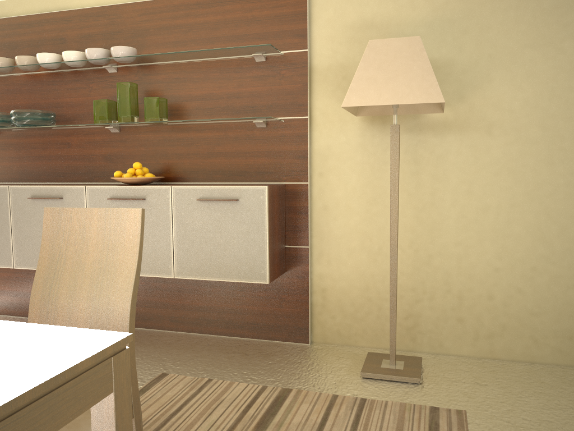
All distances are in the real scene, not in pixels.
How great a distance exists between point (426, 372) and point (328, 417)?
0.77 metres

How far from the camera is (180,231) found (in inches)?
119

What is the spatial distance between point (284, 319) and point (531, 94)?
198 cm

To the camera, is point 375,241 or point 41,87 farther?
point 41,87

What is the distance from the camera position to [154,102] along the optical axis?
124 inches

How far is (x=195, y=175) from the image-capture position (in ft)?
10.9

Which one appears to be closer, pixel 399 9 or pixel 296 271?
pixel 399 9

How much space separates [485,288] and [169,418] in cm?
188

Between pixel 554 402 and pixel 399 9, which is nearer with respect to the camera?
pixel 554 402

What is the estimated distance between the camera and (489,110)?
9.23 feet

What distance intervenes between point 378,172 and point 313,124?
1.66ft

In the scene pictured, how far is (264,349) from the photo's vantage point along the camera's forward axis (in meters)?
3.14

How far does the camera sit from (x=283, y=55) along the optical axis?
3.08 m

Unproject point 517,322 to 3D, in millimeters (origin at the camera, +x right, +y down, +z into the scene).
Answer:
(1334, 621, 2875)

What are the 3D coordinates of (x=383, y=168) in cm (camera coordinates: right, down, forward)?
(58, -28, 301)

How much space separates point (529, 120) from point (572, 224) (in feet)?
2.04

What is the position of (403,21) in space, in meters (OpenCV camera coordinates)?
(0.68, -1.13, 2.90)

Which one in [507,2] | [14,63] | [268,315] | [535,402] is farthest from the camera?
[14,63]

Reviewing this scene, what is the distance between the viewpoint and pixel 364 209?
3.07 meters

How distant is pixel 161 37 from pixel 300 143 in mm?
1194

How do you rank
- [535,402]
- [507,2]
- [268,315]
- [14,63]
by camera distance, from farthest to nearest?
[14,63], [268,315], [507,2], [535,402]

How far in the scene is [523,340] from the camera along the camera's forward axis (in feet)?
9.43

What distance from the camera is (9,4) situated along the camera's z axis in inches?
145
